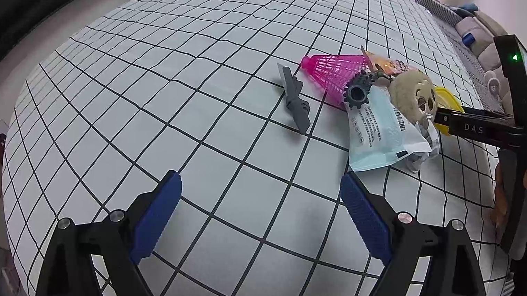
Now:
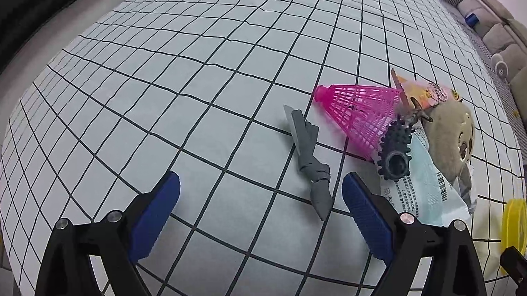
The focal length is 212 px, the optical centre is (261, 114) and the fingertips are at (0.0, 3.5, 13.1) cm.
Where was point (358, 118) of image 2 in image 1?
[331, 73]
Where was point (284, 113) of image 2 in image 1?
[278, 70]
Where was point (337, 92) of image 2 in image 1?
[318, 59]
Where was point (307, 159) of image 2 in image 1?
[292, 96]
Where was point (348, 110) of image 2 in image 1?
[325, 70]
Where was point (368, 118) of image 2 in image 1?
[339, 72]
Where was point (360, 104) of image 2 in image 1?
[334, 65]
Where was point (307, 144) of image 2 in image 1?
[293, 88]
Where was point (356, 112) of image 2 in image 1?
[331, 70]
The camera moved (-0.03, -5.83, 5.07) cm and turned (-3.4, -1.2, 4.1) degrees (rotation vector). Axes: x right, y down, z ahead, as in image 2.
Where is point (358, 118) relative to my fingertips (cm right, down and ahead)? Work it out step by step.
Match in image 1: (331, 73)
Lens distortion: small
Without the rotation = (331, 73) rotated by (3.4, 1.2, -4.1) degrees = (333, 54)
Parallax in y = 54 − 118 = -64 px
Pixels from centre = 54 − 114 = -60 px
Depth = (focal length × move down − pixels from centre × move ahead) ÷ parallax = (212 × (-5.83) − (-60) × 5.07) ÷ (-64) = (-1235.96 − (-304.2)) ÷ (-64) = -931.76 ÷ (-64) = 14.6 cm
Right of the camera ≈ 7.2 cm
Down from the camera ≈ 0.3 cm
Offset = (right, down, depth) − fingertips = (7.2, 0.3, 14.6) − (0.0, 3.5, 13.1) = (7.2, -3.2, 1.5) cm
Between the fingers? no
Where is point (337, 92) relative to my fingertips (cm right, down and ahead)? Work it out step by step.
Match in image 1: (318, 59)
Lens distortion: small
Without the rotation = (318, 59) rotated by (3.4, 1.2, -4.1) degrees = (319, 41)
Parallax in y = 41 − 92 = -51 px
Pixels from centre = 41 − 114 = -73 px
Depth = (focal length × move down − pixels from centre × move ahead) ÷ parallax = (212 × (-5.83) − (-73) × 5.07) ÷ (-51) = (-1235.96 − (-370.11)) ÷ (-51) = -865.85 ÷ (-51) = 17.0 cm
Right of the camera ≈ 6.4 cm
Down from the camera ≈ -1.9 cm
Offset = (right, down, depth) − fingertips = (6.4, -1.9, 17.0) − (0.0, 3.5, 13.1) = (6.4, -5.4, 3.9) cm
Between the fingers? no
